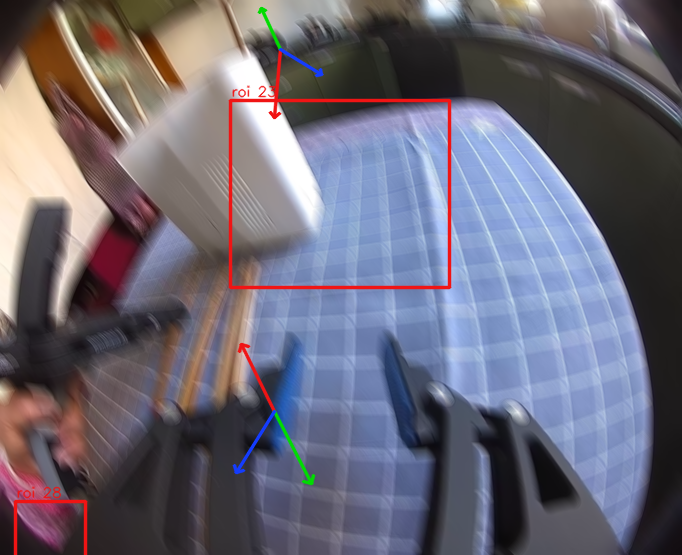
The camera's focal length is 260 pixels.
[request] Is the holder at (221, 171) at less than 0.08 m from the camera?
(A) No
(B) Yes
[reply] A
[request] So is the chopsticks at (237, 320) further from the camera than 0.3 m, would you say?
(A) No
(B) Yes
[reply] A
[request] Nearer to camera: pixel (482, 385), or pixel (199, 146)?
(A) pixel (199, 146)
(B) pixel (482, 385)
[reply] B
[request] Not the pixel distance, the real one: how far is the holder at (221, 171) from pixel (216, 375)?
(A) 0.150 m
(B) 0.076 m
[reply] A
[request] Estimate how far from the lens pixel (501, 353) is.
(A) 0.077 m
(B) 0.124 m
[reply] B
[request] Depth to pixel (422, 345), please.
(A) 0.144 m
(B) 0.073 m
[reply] A
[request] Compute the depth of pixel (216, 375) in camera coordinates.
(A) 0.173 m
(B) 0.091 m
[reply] A
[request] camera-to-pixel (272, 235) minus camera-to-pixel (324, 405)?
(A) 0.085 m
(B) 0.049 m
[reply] A
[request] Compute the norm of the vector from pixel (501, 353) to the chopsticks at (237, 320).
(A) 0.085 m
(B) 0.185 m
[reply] B
